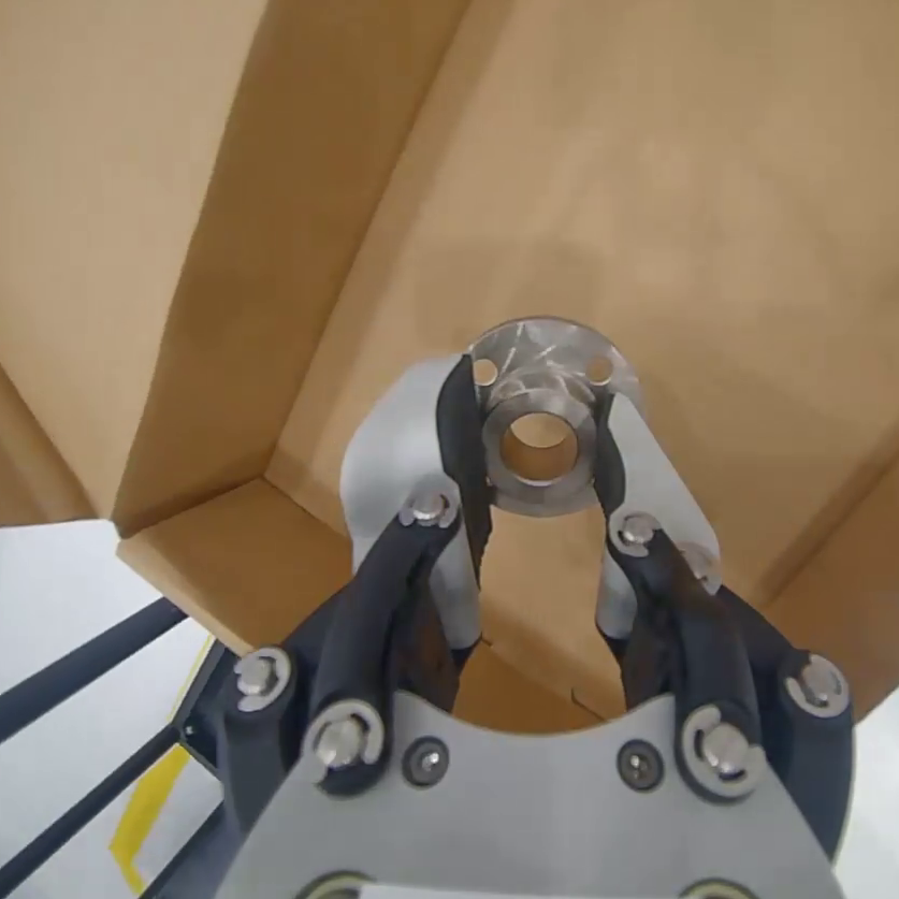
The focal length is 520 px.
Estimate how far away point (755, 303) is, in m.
0.17
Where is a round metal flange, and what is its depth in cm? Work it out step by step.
Position in the image: (542, 365)
Edges: (547, 317), (575, 510)
Size in pixels = √((575 − 547)² + (510 − 317)²) = 195 px
True size ≈ 5.1 cm
Depth = focal length × true size ÷ size in pixels = 520 × 5.1 ÷ 195 = 13.6 cm
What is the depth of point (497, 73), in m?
0.17
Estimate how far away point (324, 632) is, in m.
0.08
